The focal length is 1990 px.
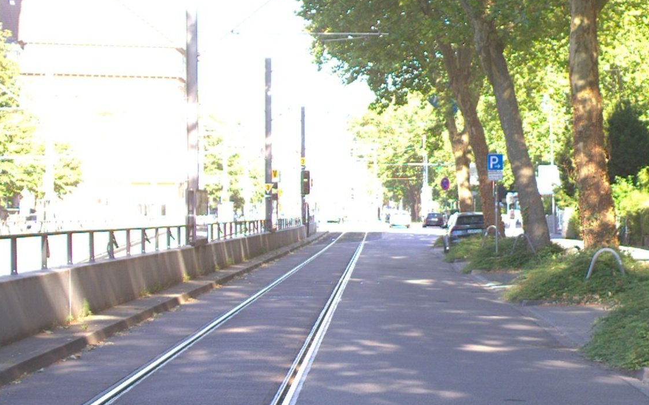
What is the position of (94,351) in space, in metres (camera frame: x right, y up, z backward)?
(-2.48, -1.60, -21.51)

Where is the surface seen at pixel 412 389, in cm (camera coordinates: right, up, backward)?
(75, -158, -1694)

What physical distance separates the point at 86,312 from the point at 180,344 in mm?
2385

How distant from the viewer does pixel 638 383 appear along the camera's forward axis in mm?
17639

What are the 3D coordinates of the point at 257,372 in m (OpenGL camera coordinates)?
(-0.63, -1.59, -18.77)

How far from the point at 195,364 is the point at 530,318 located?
966 cm

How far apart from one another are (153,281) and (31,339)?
1078cm

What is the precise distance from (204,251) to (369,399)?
23701 mm

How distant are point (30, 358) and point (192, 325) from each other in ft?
25.0

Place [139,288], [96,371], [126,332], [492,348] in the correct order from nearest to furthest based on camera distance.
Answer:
1. [96,371]
2. [492,348]
3. [126,332]
4. [139,288]

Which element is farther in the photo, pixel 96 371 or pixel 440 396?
pixel 96 371

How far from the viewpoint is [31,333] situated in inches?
819

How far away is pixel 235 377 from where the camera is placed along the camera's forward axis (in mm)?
18139

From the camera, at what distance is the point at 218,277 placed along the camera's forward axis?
135 ft

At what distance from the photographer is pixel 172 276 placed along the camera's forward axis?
1344 inches

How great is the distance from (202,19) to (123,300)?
50.8 feet

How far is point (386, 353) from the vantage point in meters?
21.4

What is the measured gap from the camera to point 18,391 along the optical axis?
17.0 meters

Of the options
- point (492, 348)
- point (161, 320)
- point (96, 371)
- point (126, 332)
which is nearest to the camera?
point (96, 371)

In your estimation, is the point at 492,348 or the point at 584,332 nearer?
the point at 492,348

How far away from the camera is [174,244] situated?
35.6 meters

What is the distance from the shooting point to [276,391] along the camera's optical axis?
16854 mm
